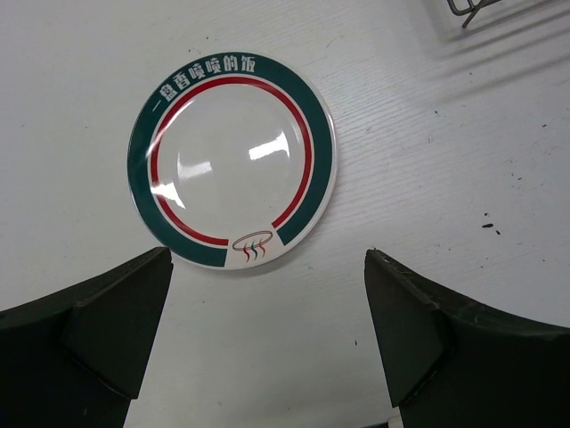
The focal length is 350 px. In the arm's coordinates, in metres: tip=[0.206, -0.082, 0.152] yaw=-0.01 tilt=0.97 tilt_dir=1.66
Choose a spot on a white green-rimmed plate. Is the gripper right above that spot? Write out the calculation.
White green-rimmed plate: pixel (232, 160)
Spot straight below the gripper: (298, 251)
Gap right in the picture ≈ -0.056 m
Gap up in the picture ≈ 0.076 m
Picture right, in the arm's axes = (cos(yaw), sin(yaw)) = (cos(-0.01), sin(-0.01)) = (1.000, -0.010)
Picture up, in the arm's axes = (-sin(yaw), cos(yaw)) = (0.010, 1.000)
Move = gap right * picture right + gap up * picture up = -0.056 * (1.000, -0.010) + 0.076 * (0.010, 1.000) = (-0.055, 0.077) m
New position = tip + move = (0.206, -0.082) + (-0.055, 0.077) = (0.151, -0.005) m
Length of the move = sqrt((-0.055)^2 + 0.077^2) = 0.095 m
Lined up (within 0.02 m)? 0.095 >= 0.02, so no
